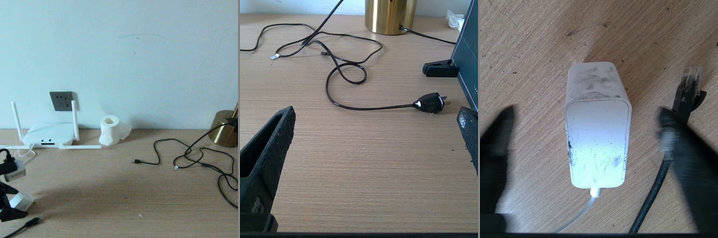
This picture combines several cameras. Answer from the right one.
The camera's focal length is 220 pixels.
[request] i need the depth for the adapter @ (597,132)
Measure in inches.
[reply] 3.0 in or so.
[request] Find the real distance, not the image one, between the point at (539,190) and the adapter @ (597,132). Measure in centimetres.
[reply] Looks like 10.8 cm.
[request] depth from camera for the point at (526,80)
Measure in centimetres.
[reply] Somewhere near 13.7 cm.
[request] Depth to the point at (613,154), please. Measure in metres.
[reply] 0.084 m or so.
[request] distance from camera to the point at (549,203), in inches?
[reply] The camera is 6.5 in from the point at (549,203).
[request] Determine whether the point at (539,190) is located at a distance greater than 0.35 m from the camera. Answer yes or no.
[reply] no
